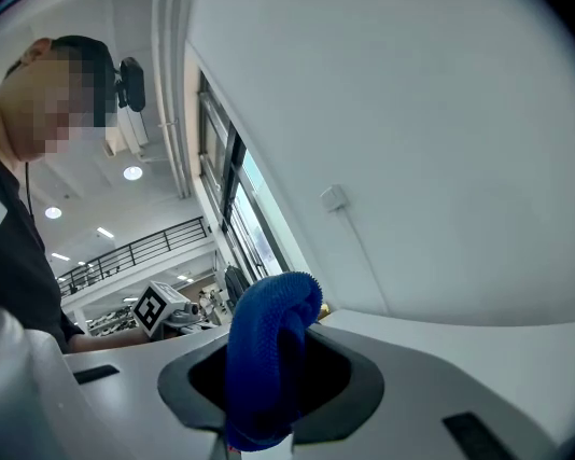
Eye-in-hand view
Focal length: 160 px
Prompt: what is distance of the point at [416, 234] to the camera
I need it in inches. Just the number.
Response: 16.5

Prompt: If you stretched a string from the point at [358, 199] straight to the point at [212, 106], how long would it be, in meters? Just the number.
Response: 3.098

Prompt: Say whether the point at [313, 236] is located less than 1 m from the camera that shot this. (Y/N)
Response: Y.

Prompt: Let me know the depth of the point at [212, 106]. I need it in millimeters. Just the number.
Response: 2309

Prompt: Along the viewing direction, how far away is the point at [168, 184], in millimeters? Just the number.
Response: 4192

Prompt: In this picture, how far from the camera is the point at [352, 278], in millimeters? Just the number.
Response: 687

